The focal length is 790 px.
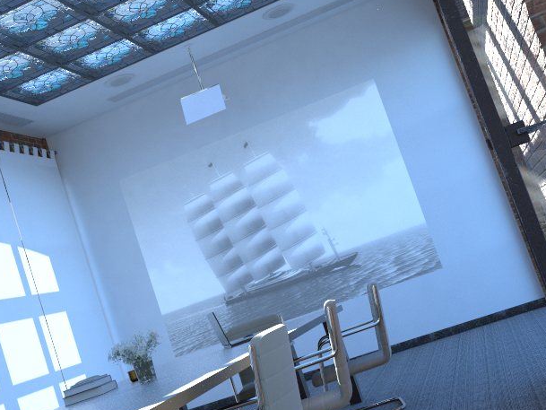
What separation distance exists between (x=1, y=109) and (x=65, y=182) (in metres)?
1.73

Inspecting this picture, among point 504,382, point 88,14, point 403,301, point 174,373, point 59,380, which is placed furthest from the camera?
point 403,301

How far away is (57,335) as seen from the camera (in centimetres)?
887

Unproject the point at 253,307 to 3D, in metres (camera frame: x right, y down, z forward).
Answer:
(-0.24, 1.24, 9.67)

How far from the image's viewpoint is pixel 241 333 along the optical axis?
7.22 metres

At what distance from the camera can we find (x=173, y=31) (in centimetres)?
833

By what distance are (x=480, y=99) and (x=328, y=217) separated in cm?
739

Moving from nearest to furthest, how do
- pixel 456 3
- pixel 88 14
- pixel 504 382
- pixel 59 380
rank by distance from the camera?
pixel 456 3, pixel 504 382, pixel 88 14, pixel 59 380

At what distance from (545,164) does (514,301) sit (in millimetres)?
7233

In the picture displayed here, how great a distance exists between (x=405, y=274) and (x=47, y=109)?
15.2 ft

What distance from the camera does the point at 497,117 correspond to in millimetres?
2081

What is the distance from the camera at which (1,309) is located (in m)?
8.03

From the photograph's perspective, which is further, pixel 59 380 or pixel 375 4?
pixel 375 4

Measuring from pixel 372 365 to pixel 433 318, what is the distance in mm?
3638

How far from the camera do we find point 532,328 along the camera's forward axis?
747cm

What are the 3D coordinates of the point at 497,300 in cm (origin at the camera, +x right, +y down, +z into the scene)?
(252, 107, 898)

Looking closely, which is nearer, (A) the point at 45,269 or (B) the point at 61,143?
(A) the point at 45,269

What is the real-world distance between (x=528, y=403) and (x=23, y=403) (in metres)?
5.18

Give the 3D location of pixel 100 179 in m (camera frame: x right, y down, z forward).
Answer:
(-2.22, -0.32, 10.22)

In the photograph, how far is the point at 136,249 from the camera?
10.1m

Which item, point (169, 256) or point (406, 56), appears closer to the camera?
point (406, 56)

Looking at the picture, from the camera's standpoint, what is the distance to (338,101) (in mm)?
9498

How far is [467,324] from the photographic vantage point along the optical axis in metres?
9.03
